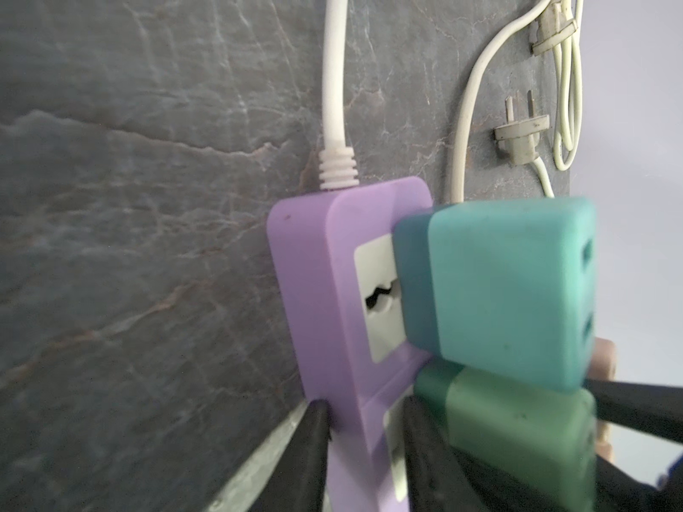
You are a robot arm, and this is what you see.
How far does the camera sit from the purple power strip at (321,284)? Answer in millimeters.
Approximately 79 mm

How far away from the viewer does the teal plug at (508,288) sit? Answer in millimeters.
Approximately 63 mm

Find the depth of the green plug at (517,426). Answer in millimeters.
Approximately 71 mm

The spot at (550,87) or the spot at (458,295), which one's closer?
The spot at (458,295)

Is the spot at (70,343) nearer than 38 mm to the camera or not? Answer yes or no.
No

